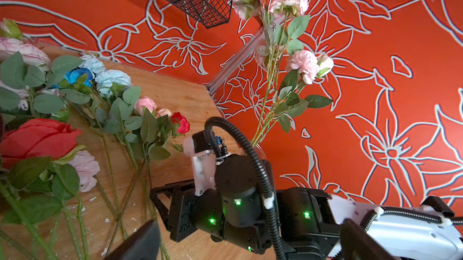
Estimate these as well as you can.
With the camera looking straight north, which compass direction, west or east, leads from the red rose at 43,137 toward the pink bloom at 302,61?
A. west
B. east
B. east
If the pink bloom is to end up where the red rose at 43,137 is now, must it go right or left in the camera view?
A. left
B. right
A. left
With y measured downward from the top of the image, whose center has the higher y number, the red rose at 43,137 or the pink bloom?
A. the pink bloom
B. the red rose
B. the red rose
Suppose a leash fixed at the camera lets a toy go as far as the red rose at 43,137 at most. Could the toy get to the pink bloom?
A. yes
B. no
B. no
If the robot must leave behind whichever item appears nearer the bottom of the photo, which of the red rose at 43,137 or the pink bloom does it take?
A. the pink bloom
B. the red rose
A. the pink bloom
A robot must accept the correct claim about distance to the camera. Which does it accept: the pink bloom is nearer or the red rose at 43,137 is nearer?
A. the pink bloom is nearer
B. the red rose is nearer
B. the red rose is nearer
